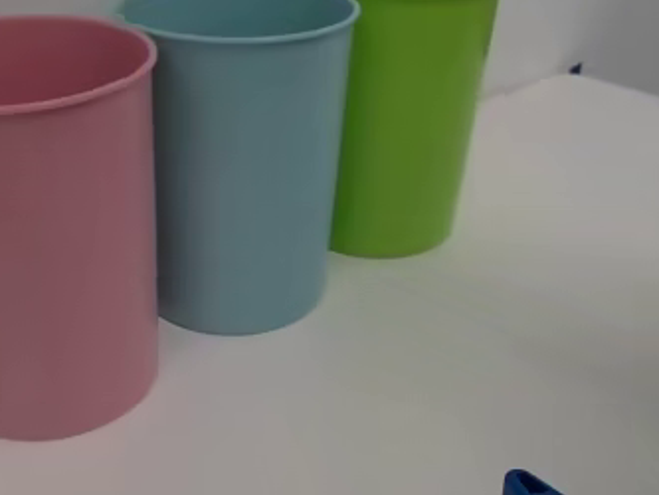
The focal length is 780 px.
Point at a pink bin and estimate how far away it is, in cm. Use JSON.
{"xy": [20, 228], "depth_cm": 40.7}
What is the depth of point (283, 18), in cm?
58.4
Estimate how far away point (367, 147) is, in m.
0.61
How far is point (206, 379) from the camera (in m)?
0.54
